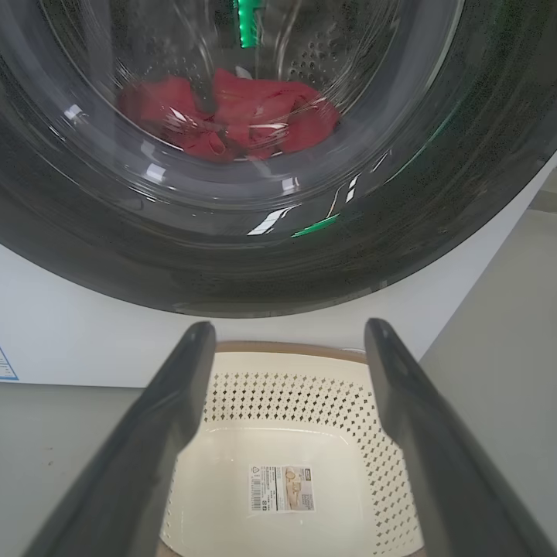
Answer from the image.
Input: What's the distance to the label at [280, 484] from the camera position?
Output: around 493 millimetres
